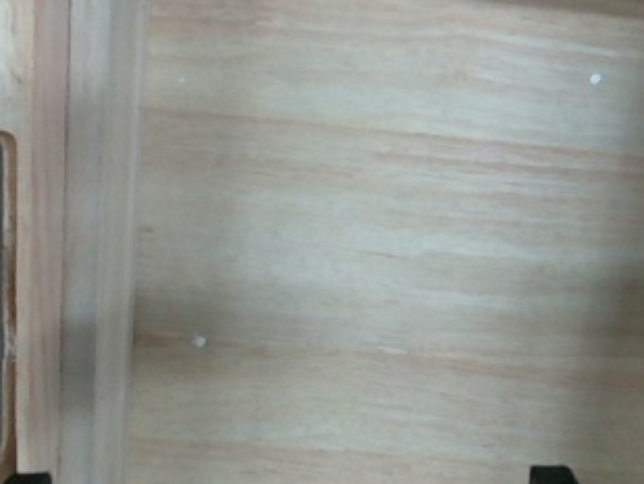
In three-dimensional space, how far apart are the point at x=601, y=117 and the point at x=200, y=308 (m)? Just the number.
0.197
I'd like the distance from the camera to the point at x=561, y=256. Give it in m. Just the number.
0.366
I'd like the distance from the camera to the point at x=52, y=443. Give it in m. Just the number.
0.294
